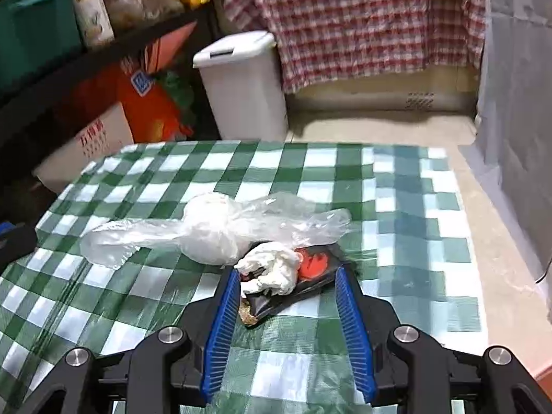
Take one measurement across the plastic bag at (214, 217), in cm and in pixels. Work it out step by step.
True size ≈ 5.1 cm
Endpoints: (214, 192), (216, 264)
Size in pixels = √((216 - 214)² + (264 - 192)²) = 72 px
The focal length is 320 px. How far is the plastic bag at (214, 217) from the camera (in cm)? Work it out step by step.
Distance = focal length × true size / size in pixels = 320 × 5.1 / 72 = 22.7 cm
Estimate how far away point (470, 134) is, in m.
0.905
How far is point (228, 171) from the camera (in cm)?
35.0
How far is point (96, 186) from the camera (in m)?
0.374
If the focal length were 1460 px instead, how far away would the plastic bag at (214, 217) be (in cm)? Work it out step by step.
Distance = focal length × true size / size in pixels = 1460 × 5.1 / 72 = 103.4 cm
